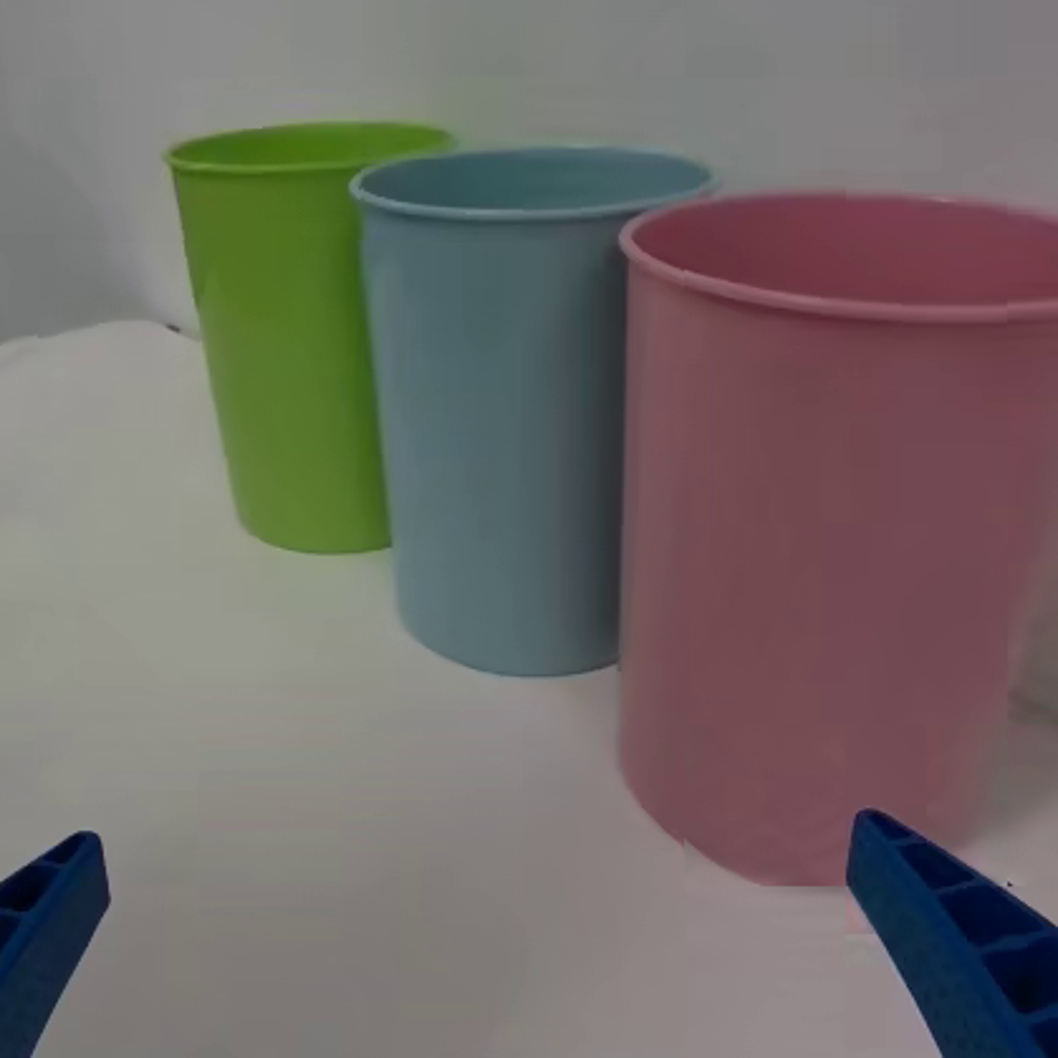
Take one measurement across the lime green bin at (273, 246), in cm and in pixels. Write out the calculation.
True span ≈ 26.7 cm
Opposite edges: (309, 124), (309, 549)
Span in the image = 549 − 124 = 425 px
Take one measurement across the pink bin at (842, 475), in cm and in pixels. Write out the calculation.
True span ≈ 13.4 cm
Opposite edges: (624, 539), (1041, 539)
Span in the image = 1041 − 624 = 417 px
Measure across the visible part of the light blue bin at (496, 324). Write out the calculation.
True span ≈ 26.7 cm
Opposite edges: (531, 149), (554, 673)
Span in the image = √((554 − 531)² + (673 − 149)²) = 525 px
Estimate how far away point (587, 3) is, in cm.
50.2
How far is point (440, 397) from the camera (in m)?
0.424
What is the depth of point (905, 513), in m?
0.288
